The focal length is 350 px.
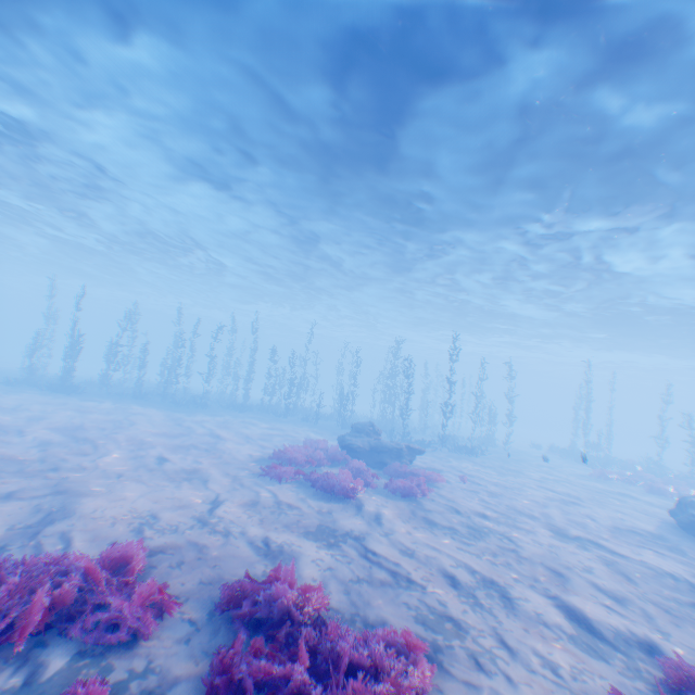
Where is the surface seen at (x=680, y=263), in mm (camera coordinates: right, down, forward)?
(18124, -4583, 18922)

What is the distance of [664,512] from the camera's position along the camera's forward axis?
15672 millimetres

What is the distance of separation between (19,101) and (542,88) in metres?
19.4

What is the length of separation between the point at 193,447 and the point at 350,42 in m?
14.8

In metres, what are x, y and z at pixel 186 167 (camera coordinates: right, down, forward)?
(-7.87, -8.77, 16.95)

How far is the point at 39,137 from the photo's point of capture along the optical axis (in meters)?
16.3

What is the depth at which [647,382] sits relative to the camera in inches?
2753

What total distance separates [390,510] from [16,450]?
11609mm

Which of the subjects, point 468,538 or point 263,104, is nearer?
point 468,538

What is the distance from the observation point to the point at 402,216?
60.6 ft

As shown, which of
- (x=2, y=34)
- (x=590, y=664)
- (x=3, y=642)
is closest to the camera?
(x=3, y=642)

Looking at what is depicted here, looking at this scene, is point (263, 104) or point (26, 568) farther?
point (263, 104)

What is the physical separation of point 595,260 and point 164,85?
22.5 m

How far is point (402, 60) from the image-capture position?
32.0 feet

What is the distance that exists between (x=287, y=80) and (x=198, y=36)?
104 inches

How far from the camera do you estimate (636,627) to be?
6.32m

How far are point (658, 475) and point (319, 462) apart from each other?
89.7 feet

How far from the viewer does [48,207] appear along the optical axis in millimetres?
25016

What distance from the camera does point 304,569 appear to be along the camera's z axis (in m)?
6.54

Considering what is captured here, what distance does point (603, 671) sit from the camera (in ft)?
16.6

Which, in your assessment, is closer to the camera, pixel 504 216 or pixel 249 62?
pixel 249 62

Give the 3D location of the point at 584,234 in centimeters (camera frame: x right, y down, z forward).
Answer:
(1190, -569, 1742)

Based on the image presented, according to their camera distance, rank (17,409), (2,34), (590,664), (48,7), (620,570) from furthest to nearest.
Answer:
(17,409)
(2,34)
(48,7)
(620,570)
(590,664)
